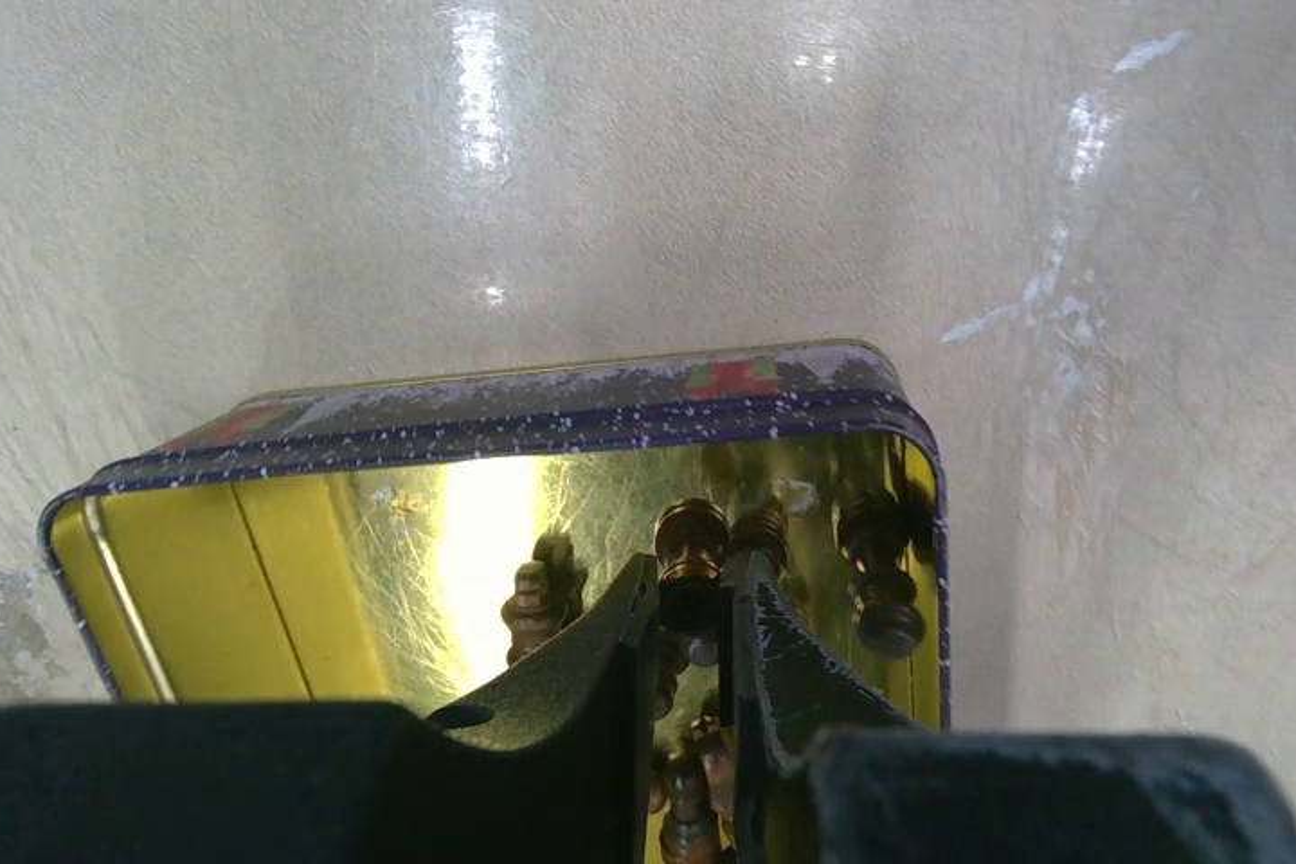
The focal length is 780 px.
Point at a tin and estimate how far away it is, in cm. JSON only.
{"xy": [287, 557], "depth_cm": 20.1}
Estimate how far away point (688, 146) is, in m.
0.167
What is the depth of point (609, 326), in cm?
18.1
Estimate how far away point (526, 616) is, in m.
0.191
